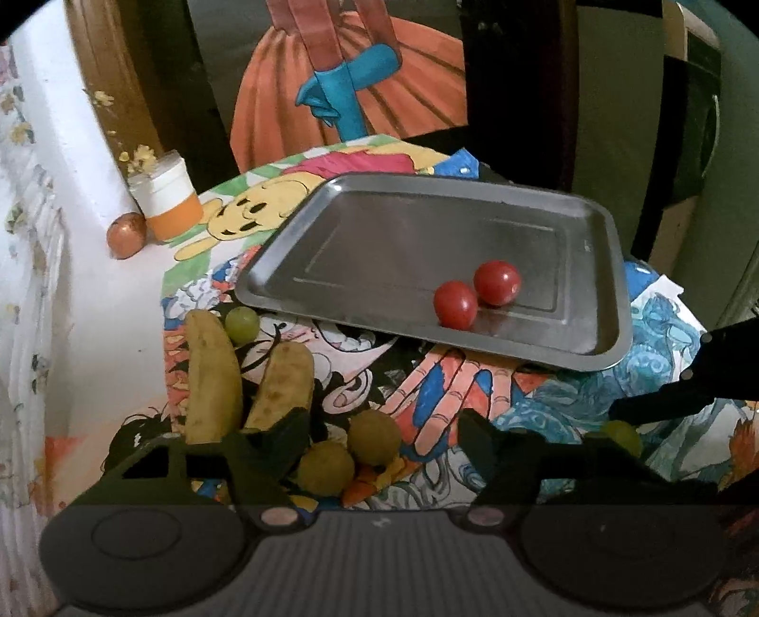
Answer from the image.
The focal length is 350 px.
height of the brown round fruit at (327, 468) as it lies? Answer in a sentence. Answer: Its top is 2.4 centimeters up.
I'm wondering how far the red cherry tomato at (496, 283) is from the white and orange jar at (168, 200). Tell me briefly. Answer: Roughly 38.6 centimeters.
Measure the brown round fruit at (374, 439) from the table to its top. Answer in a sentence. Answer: It stands 2.2 centimeters high.
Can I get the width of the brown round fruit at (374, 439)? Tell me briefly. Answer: 2.5 centimeters, roughly.
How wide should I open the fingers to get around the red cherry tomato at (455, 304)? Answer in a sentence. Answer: That'd be about 2.6 centimeters.
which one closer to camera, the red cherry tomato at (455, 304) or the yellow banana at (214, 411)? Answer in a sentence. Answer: Pretty sure it's the yellow banana.
